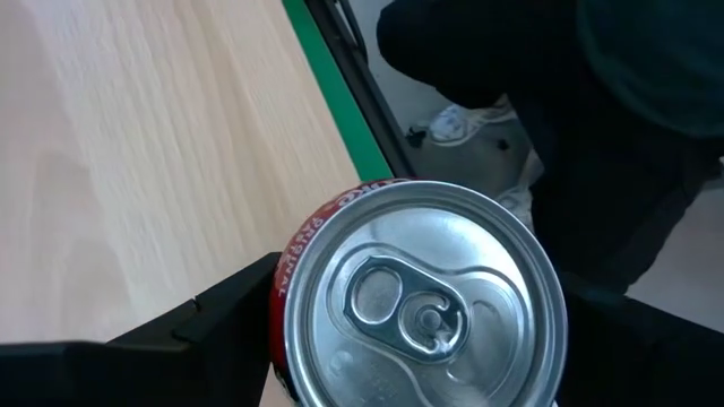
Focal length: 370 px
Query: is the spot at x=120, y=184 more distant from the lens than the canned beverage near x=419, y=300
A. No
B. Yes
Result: B.
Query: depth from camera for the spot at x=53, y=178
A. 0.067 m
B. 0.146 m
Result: B.
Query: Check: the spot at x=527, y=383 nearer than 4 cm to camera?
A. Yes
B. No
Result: B.
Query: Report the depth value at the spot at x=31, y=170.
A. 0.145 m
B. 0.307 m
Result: A.
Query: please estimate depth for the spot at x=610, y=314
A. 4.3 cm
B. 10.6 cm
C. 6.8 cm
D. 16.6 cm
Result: C.
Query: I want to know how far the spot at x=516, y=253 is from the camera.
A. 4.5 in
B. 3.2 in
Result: B.
